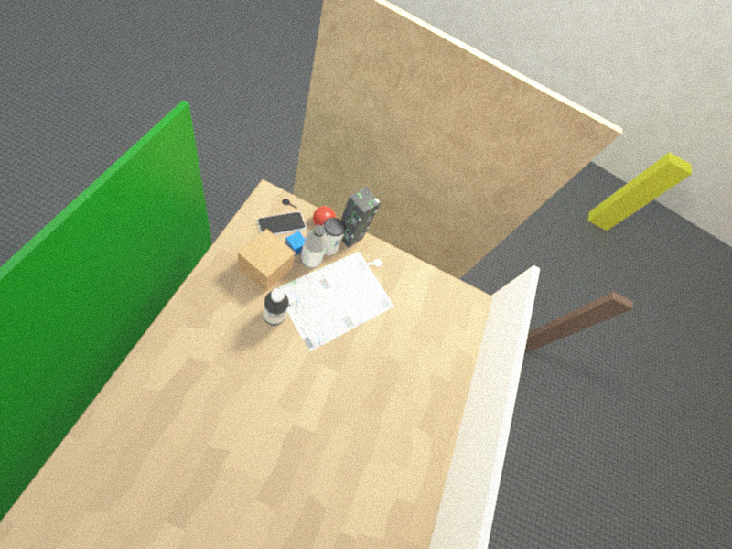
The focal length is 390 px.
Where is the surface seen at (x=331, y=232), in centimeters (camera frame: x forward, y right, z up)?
(111.3, -9.9, 12.0)

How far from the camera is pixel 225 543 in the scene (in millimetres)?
842

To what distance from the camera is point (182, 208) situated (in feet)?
4.604

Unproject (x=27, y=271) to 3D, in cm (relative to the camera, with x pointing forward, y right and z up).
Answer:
(86.6, -75.6, 0.7)

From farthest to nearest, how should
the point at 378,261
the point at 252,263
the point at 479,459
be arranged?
the point at 378,261, the point at 252,263, the point at 479,459

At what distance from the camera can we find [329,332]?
3.642ft

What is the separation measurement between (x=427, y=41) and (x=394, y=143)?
0.365m

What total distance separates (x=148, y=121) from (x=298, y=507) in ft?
7.784

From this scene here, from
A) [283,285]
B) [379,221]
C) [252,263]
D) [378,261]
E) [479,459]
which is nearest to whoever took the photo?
[479,459]

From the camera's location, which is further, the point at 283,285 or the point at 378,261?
the point at 378,261

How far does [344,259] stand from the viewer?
1.228 m

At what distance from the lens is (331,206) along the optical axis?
70.91 inches

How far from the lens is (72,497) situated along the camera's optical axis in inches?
31.83

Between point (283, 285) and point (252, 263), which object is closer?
point (252, 263)

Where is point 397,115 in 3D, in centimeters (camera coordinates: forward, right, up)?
(128.2, 10.4, 52.5)

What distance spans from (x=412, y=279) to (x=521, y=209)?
1.638 ft

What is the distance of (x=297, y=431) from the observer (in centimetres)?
97.6

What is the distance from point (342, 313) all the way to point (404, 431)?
368 mm

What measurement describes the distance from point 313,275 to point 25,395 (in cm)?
85.1

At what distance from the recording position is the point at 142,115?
2.360 metres

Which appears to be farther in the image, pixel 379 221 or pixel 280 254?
pixel 379 221

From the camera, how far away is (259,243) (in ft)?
3.494

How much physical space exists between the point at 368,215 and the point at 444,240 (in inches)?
26.12
